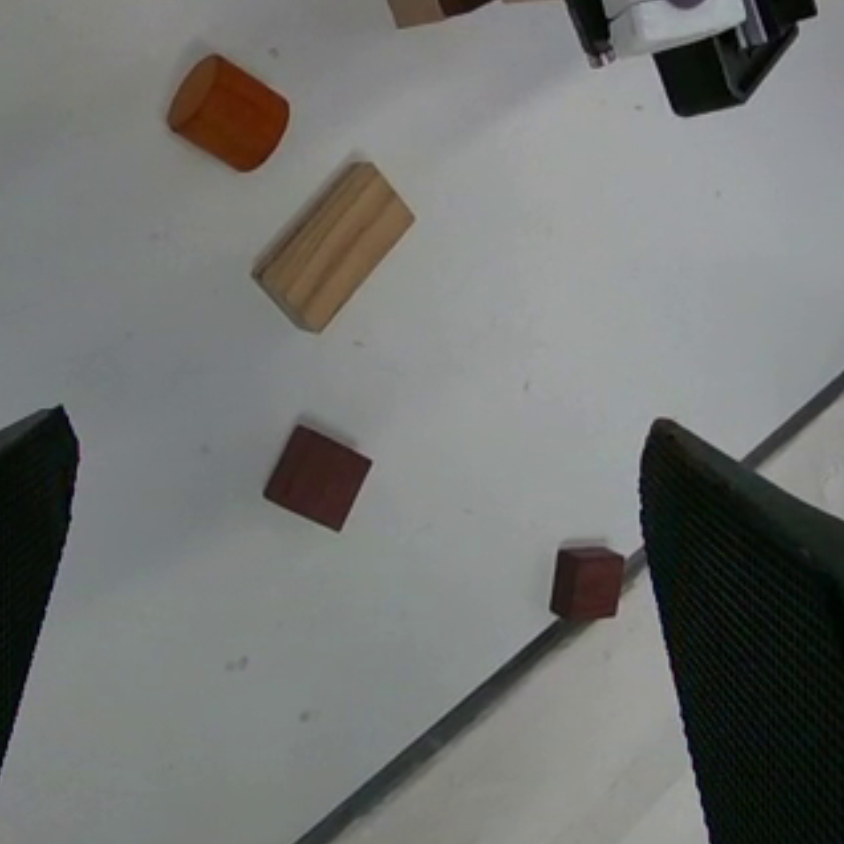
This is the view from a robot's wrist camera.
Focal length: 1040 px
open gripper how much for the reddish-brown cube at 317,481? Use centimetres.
It's about 3.3 cm across.
